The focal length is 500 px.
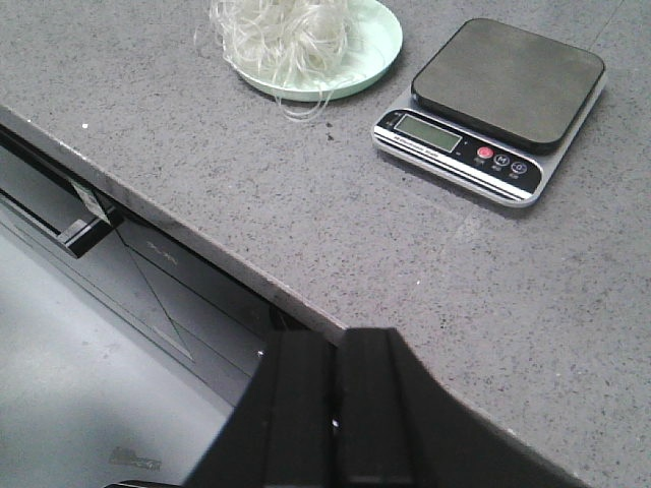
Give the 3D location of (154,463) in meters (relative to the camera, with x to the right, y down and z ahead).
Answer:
(-0.370, 0.508, 1.111)

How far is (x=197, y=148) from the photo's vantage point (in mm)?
452

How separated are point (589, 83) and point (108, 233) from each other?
58.5 centimetres

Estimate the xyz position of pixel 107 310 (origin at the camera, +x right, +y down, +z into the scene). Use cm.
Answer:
(-56.9, 20.7, 133.5)

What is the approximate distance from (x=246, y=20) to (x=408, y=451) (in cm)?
47.4

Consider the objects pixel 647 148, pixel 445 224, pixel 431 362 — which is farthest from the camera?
pixel 647 148

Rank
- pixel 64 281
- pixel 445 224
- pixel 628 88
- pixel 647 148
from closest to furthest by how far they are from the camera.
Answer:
pixel 445 224 < pixel 647 148 < pixel 628 88 < pixel 64 281

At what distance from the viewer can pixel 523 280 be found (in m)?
0.366

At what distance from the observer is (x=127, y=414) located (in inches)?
46.24

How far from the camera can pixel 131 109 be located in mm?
486

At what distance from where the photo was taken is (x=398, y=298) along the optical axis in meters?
0.359

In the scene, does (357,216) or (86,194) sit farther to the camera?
(86,194)

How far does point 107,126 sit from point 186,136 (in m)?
0.078

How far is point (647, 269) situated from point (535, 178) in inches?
4.03

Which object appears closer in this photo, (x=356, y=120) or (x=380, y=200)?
(x=380, y=200)

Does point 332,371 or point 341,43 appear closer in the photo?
point 332,371

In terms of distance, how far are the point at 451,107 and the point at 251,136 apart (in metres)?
0.178

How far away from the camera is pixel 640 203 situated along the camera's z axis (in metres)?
0.405

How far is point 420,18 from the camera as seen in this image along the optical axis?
56.7 centimetres

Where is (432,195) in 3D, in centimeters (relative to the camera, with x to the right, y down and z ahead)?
(9.1, -3.0, 41.4)

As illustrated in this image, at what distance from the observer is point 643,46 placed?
0.533 m

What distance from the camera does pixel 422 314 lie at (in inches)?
13.81

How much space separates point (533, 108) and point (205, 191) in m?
0.283
